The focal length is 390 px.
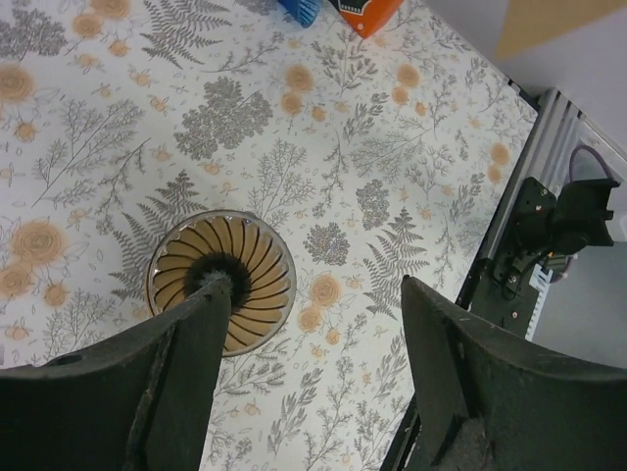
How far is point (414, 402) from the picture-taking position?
1.661 ft

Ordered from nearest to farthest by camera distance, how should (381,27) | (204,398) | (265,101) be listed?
(204,398)
(265,101)
(381,27)

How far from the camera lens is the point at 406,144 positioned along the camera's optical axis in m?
0.570

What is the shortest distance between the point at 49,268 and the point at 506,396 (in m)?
0.441

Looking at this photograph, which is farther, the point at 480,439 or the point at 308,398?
the point at 308,398

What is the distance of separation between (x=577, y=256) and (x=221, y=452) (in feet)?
2.089

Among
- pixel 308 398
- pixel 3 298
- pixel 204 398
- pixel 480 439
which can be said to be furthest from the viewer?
pixel 308 398

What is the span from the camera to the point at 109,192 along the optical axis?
0.416 meters

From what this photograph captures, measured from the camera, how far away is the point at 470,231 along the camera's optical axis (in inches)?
23.10

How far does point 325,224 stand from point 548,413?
45.0 cm

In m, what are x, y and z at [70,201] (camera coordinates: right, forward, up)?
(-0.263, 0.401, 0.037)

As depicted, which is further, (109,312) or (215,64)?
(215,64)

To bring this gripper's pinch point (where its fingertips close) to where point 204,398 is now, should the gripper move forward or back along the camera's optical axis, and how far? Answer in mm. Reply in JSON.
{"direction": "back", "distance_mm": 34}

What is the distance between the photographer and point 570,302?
63.5 centimetres

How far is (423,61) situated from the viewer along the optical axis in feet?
2.003

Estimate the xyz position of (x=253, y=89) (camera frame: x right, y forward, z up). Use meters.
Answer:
(-0.086, 0.496, 0.190)

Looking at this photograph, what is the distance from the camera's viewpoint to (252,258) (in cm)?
34.4

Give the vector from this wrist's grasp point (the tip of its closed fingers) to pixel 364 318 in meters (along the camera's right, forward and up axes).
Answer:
(0.061, 0.351, -0.087)

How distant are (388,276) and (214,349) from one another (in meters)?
0.417

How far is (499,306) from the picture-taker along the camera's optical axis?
57.5cm

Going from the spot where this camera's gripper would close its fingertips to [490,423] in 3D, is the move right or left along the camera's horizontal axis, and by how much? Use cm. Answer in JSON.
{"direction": "right", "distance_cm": 3.4}

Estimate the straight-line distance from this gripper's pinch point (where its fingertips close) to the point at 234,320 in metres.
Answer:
0.206

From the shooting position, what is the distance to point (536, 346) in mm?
83

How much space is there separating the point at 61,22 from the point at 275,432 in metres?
0.522

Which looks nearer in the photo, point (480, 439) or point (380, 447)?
point (480, 439)

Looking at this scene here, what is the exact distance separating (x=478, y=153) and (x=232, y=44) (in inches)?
16.04

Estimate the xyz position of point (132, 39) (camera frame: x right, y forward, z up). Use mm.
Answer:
(-222, 451, 234)
